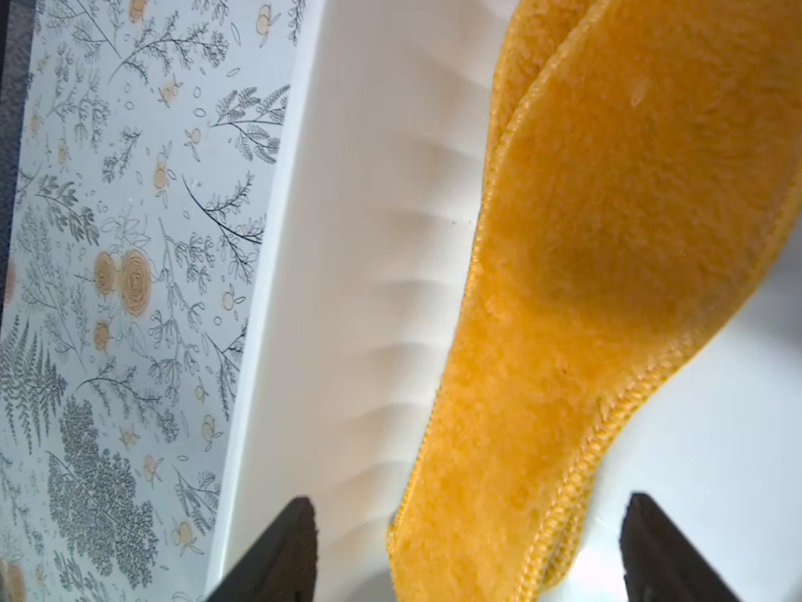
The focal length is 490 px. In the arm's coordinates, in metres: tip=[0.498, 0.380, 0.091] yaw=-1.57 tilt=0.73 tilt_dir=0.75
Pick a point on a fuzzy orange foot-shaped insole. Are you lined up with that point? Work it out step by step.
Fuzzy orange foot-shaped insole: pixel (673, 122)
Spot straight below the gripper: (557, 448)
Gap right in the picture ≈ 0.031 m
Gap up in the picture ≈ 0.082 m
Picture right, in the arm's axes = (cos(yaw), sin(yaw)) = (cos(-1.57), sin(-1.57)) = (0.001, -1.000)
Picture up, in the arm's axes = (-sin(yaw), cos(yaw)) = (1.000, 0.001)
Move = gap right × picture right + gap up × picture up = 0.031 × (0.001, -1.000) + 0.082 × (1.000, 0.001) = (0.082, -0.031) m
New position = tip + move = (0.498, 0.380) + (0.082, -0.031) = (0.580, 0.349) m
Distance to move = √(0.082² + (-0.031)²) = 0.088 m
Lined up (within 0.02 m)? 0.088 ≥ 0.02, so no
